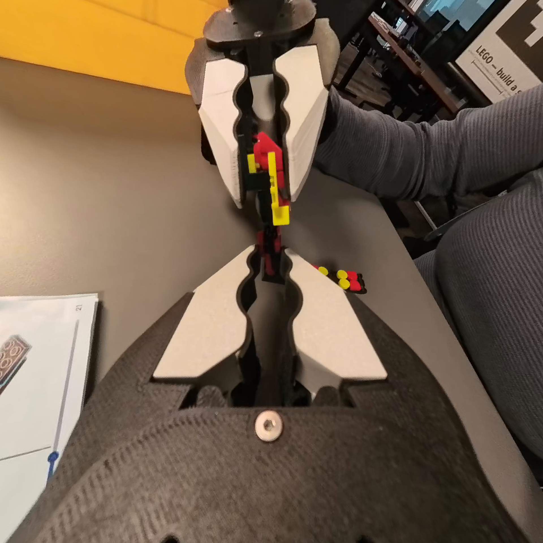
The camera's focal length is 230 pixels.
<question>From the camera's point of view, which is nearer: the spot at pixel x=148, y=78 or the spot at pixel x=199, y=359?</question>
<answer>The spot at pixel x=199, y=359.</answer>
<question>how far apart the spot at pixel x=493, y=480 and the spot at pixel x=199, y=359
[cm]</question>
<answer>The distance is about 28.9 centimeters.</answer>
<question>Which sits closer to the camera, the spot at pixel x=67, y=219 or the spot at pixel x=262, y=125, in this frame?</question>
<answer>Should be the spot at pixel x=67, y=219.</answer>
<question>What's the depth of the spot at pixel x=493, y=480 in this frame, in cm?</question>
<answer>That's 19.5 centimeters.</answer>
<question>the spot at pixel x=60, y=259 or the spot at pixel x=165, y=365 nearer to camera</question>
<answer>The nearer one is the spot at pixel x=165, y=365.</answer>
